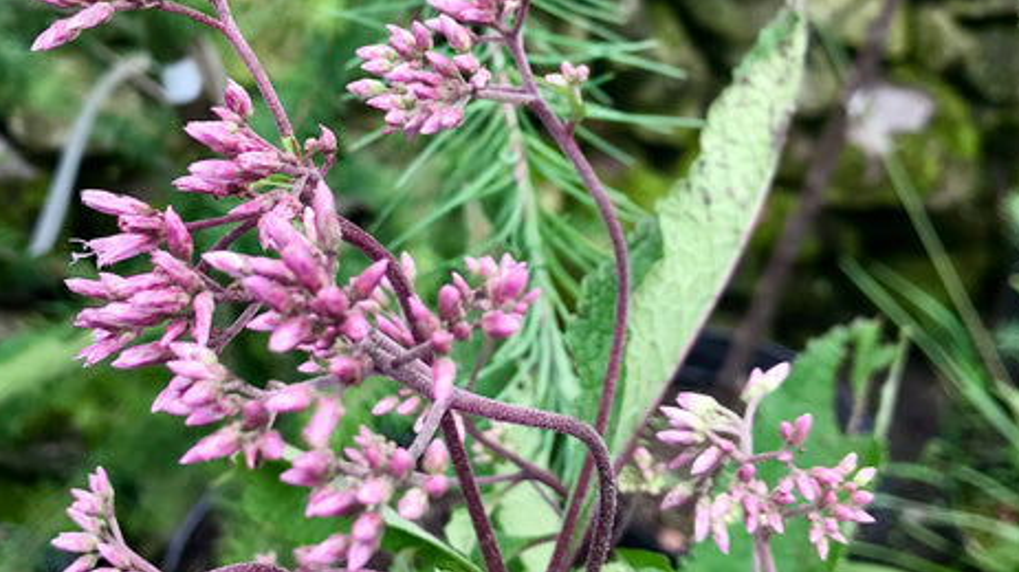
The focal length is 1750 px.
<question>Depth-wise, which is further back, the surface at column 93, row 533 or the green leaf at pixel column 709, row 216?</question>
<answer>the green leaf at pixel column 709, row 216</answer>
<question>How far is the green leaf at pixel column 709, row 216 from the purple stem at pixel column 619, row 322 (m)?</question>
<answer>0.063 m</answer>
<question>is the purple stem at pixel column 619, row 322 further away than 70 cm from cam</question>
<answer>no</answer>
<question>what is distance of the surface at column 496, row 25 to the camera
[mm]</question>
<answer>376 mm</answer>
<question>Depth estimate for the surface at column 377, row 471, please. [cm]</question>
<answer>33.0 cm</answer>
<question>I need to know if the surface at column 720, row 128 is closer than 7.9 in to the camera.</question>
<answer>no</answer>
